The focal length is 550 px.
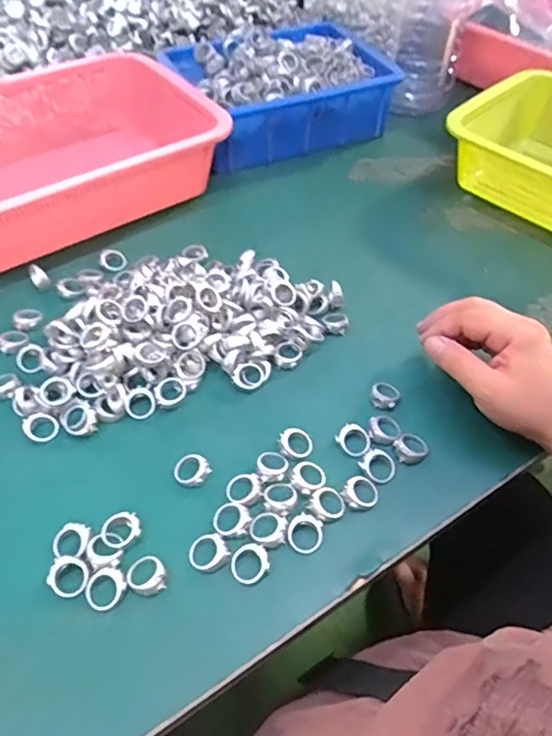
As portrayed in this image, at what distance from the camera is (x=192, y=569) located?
32.7cm

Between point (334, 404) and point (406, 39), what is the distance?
503 mm

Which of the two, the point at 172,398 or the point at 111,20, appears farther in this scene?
the point at 111,20

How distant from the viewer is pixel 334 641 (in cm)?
95.8

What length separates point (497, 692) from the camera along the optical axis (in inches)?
7.84

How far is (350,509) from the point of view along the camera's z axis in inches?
13.91

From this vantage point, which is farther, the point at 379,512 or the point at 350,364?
the point at 350,364

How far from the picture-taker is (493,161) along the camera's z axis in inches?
20.55

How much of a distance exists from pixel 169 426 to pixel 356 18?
1.928 feet

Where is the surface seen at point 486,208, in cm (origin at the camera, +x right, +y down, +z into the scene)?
(21.7, -16.4, 56.5)

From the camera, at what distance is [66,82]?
0.636 meters

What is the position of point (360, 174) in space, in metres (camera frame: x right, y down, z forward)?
(0.094, -0.214, 0.604)

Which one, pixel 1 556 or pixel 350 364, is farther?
pixel 350 364

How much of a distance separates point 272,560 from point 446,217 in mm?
390

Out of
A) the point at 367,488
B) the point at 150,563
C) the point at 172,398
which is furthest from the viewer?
the point at 172,398

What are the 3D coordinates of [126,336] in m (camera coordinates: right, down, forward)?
(-0.113, -0.024, 0.413)

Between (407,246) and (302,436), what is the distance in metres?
0.250

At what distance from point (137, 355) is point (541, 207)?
405 millimetres

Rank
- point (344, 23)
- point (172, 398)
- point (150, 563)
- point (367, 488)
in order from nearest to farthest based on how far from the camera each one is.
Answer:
1. point (150, 563)
2. point (367, 488)
3. point (172, 398)
4. point (344, 23)

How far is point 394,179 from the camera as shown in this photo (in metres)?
0.597

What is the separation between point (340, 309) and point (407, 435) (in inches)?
5.19

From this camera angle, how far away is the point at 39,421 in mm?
388

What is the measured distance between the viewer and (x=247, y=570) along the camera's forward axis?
1.068 feet
